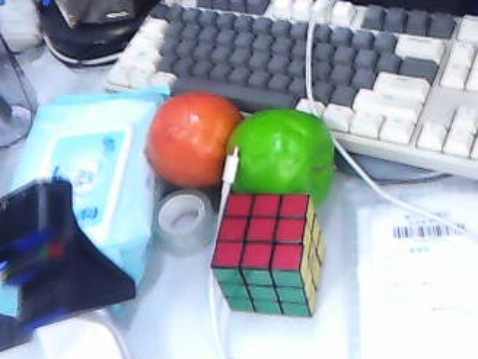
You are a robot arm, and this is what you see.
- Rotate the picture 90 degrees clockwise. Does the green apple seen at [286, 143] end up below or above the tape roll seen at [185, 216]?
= below
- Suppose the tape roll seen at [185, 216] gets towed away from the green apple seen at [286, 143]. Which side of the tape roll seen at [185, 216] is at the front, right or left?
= left
